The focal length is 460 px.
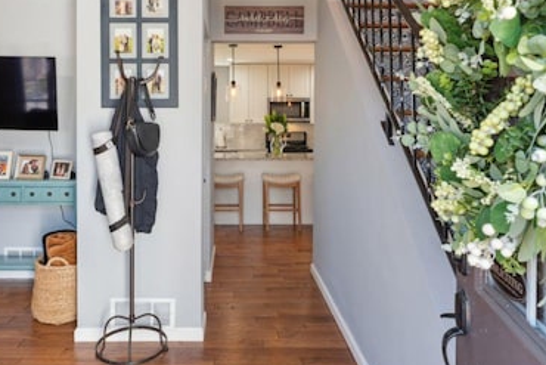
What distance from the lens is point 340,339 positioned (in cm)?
315

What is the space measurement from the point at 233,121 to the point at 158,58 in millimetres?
6530

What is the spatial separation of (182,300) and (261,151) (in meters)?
5.89

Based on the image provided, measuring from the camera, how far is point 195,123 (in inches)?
113

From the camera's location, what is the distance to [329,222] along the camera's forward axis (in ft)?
12.2

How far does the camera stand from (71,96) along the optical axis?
12.8 ft

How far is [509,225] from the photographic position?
759 mm

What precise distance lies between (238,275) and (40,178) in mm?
1928

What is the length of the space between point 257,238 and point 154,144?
10.2 feet

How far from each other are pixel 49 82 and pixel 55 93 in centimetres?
11

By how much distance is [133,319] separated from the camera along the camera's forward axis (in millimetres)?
2722

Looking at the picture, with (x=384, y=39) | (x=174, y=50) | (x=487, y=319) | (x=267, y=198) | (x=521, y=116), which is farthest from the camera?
(x=267, y=198)

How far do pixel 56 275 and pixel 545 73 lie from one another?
10.5 feet

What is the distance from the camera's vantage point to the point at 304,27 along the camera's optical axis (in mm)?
4219

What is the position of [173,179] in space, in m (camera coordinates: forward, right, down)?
(2.91, -0.64, -0.02)

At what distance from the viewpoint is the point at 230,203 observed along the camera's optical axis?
6119 millimetres

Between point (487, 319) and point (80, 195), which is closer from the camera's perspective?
point (487, 319)

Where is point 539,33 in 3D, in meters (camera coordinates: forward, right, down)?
(0.70, 0.39, -0.22)

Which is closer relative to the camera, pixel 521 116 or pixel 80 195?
pixel 521 116

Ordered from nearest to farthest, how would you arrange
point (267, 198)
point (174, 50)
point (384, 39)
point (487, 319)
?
point (487, 319)
point (174, 50)
point (384, 39)
point (267, 198)

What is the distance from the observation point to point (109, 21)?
274 centimetres

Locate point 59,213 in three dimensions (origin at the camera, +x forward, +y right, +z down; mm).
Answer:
(4038, -1905, 270)
